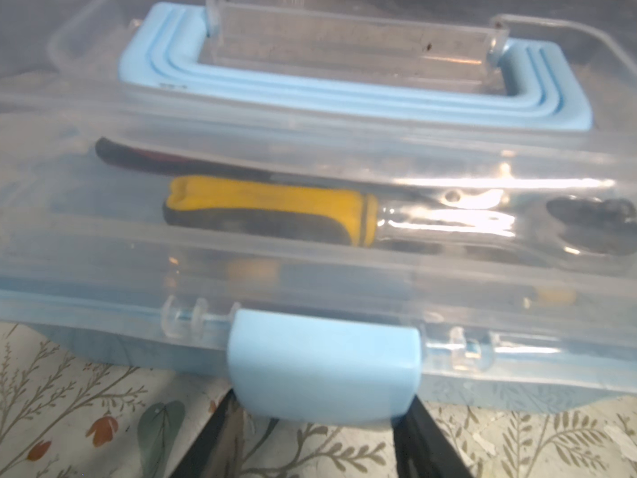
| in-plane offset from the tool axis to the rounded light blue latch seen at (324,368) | 0.2cm right; 3.4cm up |
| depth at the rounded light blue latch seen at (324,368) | 6.5cm |
